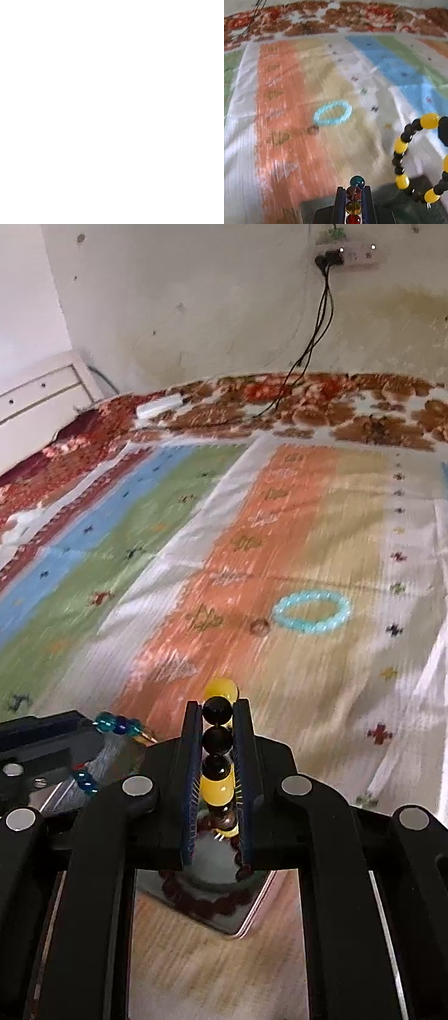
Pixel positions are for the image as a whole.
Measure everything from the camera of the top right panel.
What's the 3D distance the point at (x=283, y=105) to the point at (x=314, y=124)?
3.6 inches
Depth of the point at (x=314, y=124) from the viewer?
14.0 inches
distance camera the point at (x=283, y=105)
15.8 inches
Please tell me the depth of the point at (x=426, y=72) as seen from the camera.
21.2 inches
